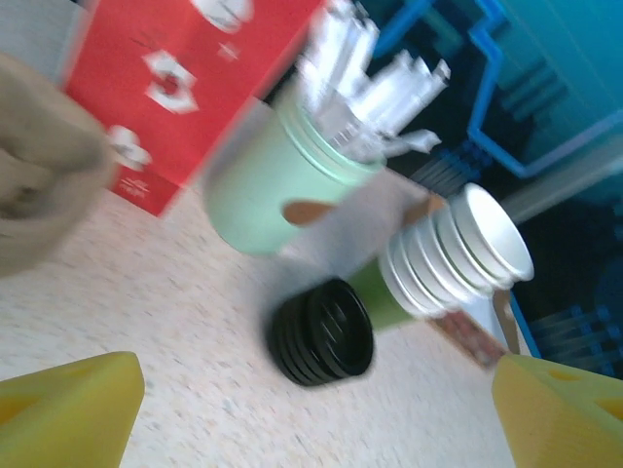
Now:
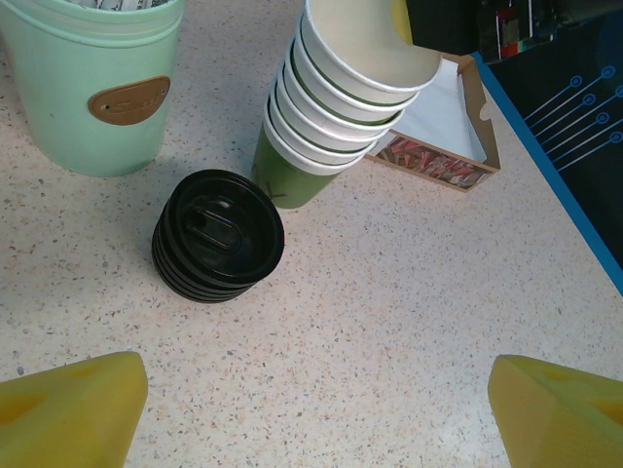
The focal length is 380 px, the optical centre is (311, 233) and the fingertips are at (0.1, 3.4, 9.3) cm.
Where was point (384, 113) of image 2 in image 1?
[485, 282]
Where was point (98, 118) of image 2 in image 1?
[281, 212]
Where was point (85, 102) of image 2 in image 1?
[282, 199]
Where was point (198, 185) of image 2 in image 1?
[331, 286]
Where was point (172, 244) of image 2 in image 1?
[313, 322]
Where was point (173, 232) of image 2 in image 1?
[314, 313]
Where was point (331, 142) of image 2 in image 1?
[436, 288]
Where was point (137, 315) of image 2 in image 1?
[239, 373]
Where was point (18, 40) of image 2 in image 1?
[269, 145]
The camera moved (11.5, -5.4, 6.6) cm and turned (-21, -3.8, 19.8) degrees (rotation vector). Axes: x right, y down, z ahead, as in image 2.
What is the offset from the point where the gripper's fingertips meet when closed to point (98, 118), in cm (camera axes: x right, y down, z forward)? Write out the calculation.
In image 1: (281, 212)
Lens distortion: small
With the camera's turn undone = (281, 212) rotated by (21, 3.8, -19.8) degrees = (273, 74)
Disparity in x = 273 − 98 = 175 px
Pixels from centre = 273 − 311 = -38 px
Depth = (focal length × move right − pixels from centre × move ahead) / disparity = (380 × 11.5 − (-38) × 6.6) / 175 = (4370 − (-250.8)) / 175 = 4620.8 / 175 = 26.4 cm
Right of the camera ≈ -14.9 cm
Down from the camera ≈ -8.1 cm
Offset = (right, down, depth) − fingertips = (-14.9, -8.1, 26.4) − (0.1, 3.4, 9.3) = (-15.0, -11.5, 17.1) cm
Is that point where the fingertips would close? no
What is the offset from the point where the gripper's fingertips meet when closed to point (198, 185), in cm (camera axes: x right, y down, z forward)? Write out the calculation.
In image 1: (331, 286)
Lens distortion: small
With the camera's turn undone = (331, 286) rotated by (21, 3.8, -19.8) degrees = (350, 133)
Disparity in x = 350 − 198 = 152 px
Pixels from centre = 350 − 311 = 39 px
Depth = (focal length × move right − pixels from centre × move ahead) / disparity = (380 × 11.5 − 39 × 6.6) / 152 = (4370 − 257.4) / 152 = 4112.6 / 152 = 27.1 cm
Right of the camera = (x − centre x) × depth / focal length = (198 − 311) × 27.1 / 380 = -8.1 cm
Down from the camera = (y − centre y) × depth / focal length = (185 − 233) × 27.1 / 380 = -3.4 cm
Offset = (right, down, depth) − fingertips = (-8.1, -3.4, 27.1) − (0.1, 3.4, 9.3) = (-8.2, -6.8, 17.8) cm
Is that point where the fingertips would close? no
